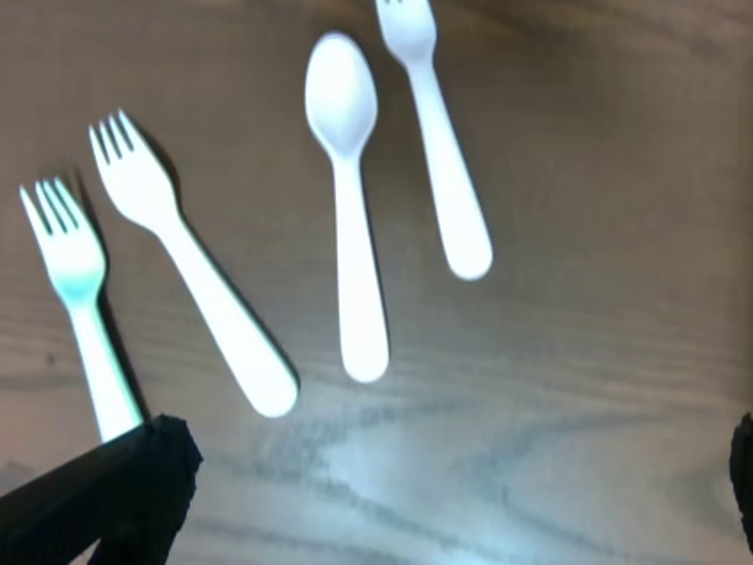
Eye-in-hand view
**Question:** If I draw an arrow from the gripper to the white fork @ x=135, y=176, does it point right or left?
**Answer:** Left.

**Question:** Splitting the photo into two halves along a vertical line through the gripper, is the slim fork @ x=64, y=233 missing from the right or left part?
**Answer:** Right.

